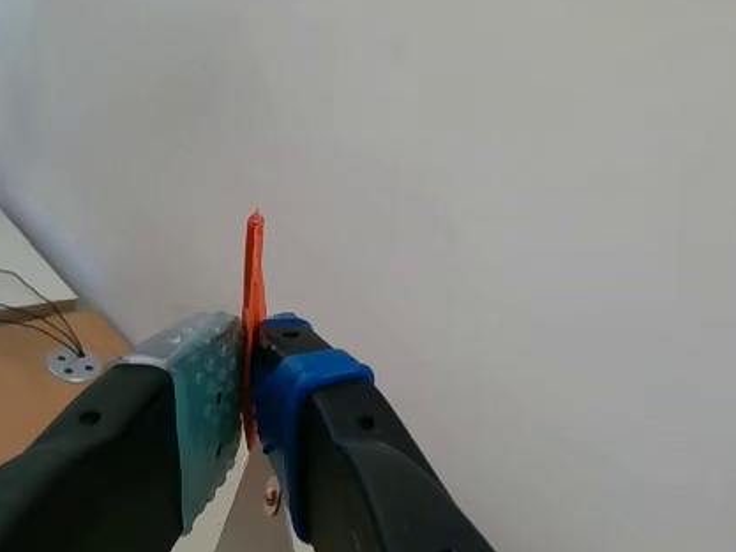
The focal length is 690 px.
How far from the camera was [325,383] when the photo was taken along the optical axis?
10.1cm

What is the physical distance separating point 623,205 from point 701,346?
0.123 metres

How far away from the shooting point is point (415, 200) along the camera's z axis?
2.252 feet

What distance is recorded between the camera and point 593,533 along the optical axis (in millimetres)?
607

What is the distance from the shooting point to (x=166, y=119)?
0.914m

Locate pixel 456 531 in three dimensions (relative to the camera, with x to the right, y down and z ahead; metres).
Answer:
(0.009, 0.026, 0.068)

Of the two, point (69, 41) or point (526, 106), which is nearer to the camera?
point (526, 106)

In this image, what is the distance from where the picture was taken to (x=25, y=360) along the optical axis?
0.933 metres

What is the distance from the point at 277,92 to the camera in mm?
783

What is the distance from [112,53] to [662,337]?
0.812 m

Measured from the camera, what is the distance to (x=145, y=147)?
951 millimetres

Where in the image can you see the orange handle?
(255,284)

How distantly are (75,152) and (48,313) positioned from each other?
257mm

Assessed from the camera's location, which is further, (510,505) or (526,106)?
(510,505)

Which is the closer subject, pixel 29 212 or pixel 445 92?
pixel 445 92

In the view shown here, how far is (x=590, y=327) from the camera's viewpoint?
591mm

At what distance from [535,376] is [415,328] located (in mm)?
134

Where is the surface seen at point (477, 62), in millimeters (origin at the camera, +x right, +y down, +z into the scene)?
(95, -187, 629)
